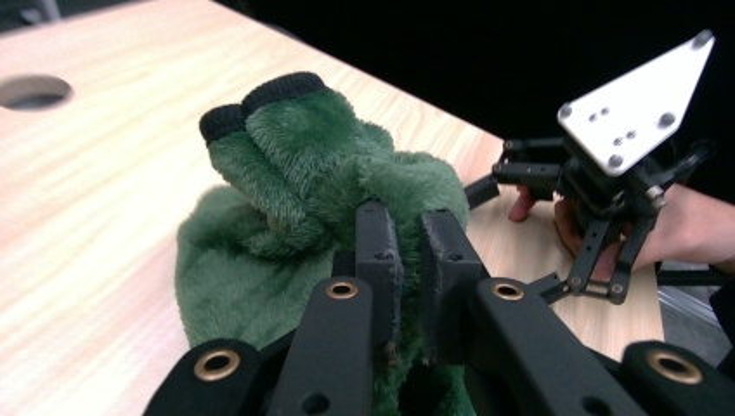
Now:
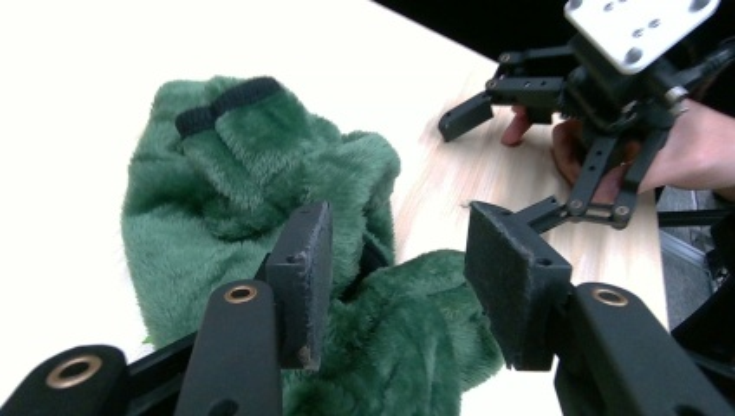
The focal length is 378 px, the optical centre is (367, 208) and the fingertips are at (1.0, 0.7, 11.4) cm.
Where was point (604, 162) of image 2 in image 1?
[599, 242]
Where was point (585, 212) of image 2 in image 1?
[584, 288]
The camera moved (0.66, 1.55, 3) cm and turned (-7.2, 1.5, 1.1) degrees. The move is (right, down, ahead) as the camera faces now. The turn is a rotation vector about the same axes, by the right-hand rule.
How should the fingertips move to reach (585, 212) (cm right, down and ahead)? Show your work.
Same point in image 1: (584, 288)
Lens distortion: small
Without the rotation = (584, 288) rotated by (7.2, -1.5, -1.1) degrees = (568, 235)
Parallax in y = 235 - 212 = 23 px
Pixels from centre = 235 - 208 = 27 px
Depth = (focal length * move down - pixels from centre * move ahead) / parallax = (378 * 1.55 - 27 * 3) / 23 = (585.9 - 81) / 23 = 504.9 / 23 = 22.0 cm
Right of the camera = (x - centre x) * depth / focal length = (585 - 367) * 22.0 / 378 = 12.7 cm
Down from the camera = (y - centre y) * depth / focal length = (212 - 208) * 22.0 / 378 = 0.2 cm
Offset = (right, down, depth) - fingertips = (12.7, 0.2, 22.0) - (1.0, 0.7, 11.4) = (11.7, -0.5, 10.6) cm
Between the fingers? no
